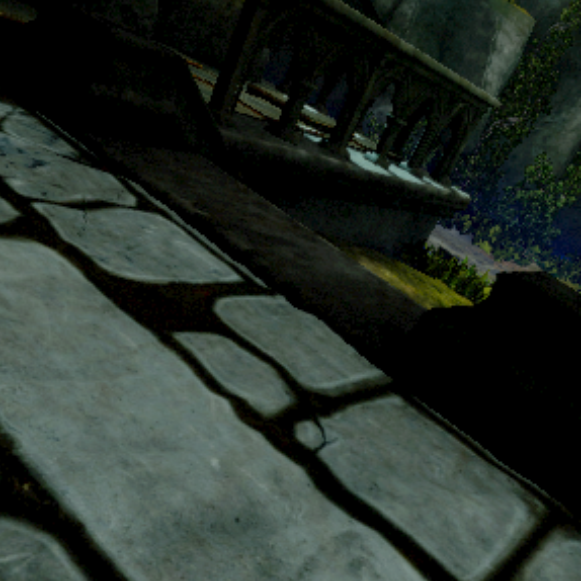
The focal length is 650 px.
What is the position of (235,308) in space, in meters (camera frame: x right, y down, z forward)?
(-0.16, 0.07, 1.85)

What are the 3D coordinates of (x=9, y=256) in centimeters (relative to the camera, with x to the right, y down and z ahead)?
(-66, -7, 155)

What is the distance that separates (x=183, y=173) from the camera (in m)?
2.80

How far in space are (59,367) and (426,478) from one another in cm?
84

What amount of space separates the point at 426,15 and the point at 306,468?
15881mm

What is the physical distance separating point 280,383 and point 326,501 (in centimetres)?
40

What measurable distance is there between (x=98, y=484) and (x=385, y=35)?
4691 mm

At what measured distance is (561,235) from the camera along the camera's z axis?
54.8ft

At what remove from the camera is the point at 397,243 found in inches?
276

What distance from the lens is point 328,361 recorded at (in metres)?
1.79

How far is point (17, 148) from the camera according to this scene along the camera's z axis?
2.29 meters

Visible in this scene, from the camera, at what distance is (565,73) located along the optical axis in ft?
53.3

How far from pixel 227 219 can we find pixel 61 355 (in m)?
1.27

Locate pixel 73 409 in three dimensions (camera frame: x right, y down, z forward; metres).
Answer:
(-0.38, 0.22, 1.12)

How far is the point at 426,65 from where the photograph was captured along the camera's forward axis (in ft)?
18.6

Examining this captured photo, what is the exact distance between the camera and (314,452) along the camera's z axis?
133 cm

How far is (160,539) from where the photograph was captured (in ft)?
3.05

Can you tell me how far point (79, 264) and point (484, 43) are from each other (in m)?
15.1
